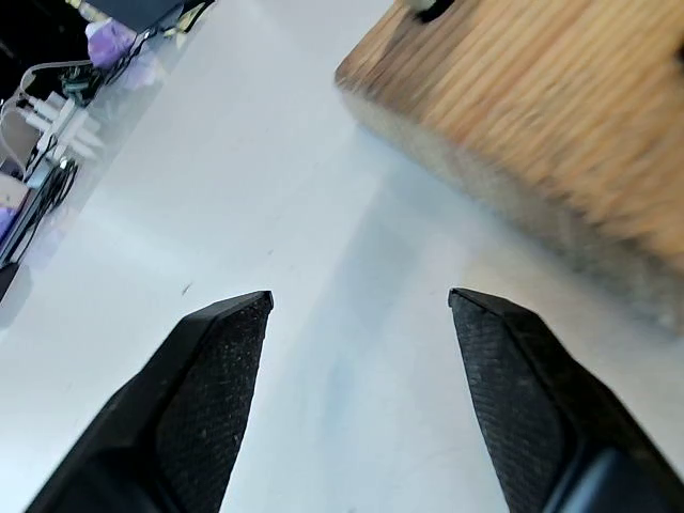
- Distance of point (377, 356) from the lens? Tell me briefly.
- From where the picture was taken, point (377, 356) is about 10.6 centimetres away.
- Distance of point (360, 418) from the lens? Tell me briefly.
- From where the picture was taken, point (360, 418) is about 10.0 centimetres away.
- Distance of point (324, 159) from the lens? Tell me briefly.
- From where the picture was taken, point (324, 159) is about 16.1 centimetres away.
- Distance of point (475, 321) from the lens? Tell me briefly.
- From where the picture was taken, point (475, 321) is about 8.2 centimetres away.
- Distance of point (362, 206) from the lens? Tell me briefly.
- From where the picture was taken, point (362, 206) is about 13.6 centimetres away.
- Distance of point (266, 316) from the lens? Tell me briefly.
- From where the picture was taken, point (266, 316) is about 10.1 centimetres away.
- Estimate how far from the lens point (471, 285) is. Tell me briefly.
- The z-distance from the camera to point (471, 285) is 10.1 centimetres.
